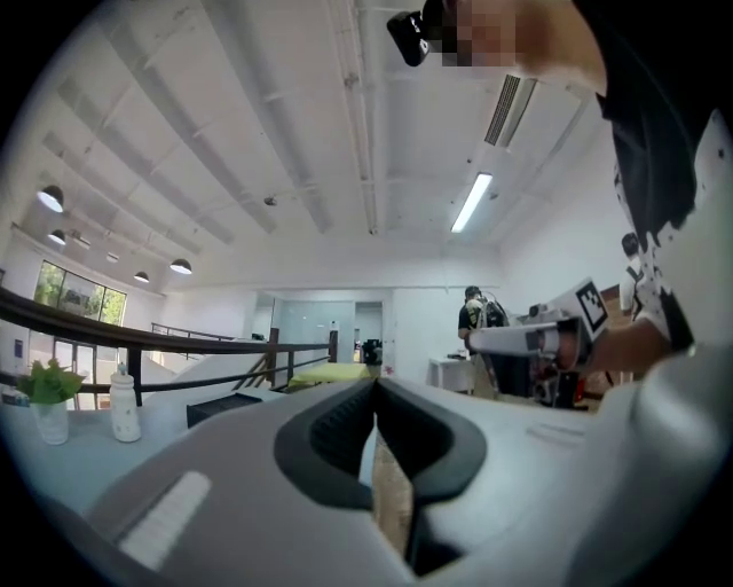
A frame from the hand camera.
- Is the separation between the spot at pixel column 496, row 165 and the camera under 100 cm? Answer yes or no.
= No
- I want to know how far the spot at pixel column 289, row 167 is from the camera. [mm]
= 2225
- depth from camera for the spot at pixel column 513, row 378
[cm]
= 15.6
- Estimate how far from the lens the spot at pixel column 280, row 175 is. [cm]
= 247.6
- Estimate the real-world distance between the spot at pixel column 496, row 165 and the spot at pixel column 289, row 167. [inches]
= 126.5
